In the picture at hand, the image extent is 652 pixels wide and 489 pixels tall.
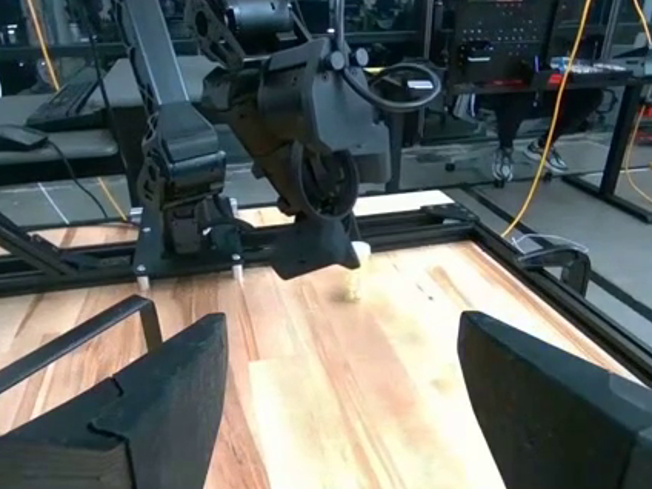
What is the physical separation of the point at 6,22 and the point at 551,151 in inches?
140.94

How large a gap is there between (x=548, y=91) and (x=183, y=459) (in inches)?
100.63

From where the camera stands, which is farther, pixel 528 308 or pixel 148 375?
pixel 528 308

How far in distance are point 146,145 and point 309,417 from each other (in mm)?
325

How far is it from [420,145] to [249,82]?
3.320 metres

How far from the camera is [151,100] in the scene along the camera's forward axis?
506mm

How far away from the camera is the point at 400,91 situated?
0.388 m

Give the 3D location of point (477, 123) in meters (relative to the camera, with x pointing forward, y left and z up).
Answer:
(3.474, -1.036, 0.830)

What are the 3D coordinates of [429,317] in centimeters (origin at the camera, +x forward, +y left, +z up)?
(50.1, -10.2, -7.2)

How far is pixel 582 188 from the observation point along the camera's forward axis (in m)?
3.171

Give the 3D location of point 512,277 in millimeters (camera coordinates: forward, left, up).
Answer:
(568, -208, -37)

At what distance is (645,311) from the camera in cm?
196.8

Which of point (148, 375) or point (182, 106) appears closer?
point (148, 375)

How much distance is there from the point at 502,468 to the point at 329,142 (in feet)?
0.945

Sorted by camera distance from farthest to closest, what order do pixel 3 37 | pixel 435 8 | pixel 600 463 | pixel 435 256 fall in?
1. pixel 435 8
2. pixel 3 37
3. pixel 435 256
4. pixel 600 463

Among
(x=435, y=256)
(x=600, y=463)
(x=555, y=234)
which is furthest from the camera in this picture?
(x=555, y=234)

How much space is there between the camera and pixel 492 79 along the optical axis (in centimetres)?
214.6

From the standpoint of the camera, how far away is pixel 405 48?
3483 millimetres

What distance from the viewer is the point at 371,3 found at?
3.329 meters

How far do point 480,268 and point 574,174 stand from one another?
3109 millimetres

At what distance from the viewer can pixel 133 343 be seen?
0.462 meters

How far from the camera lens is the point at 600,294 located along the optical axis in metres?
2.085

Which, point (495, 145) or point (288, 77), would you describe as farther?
point (495, 145)
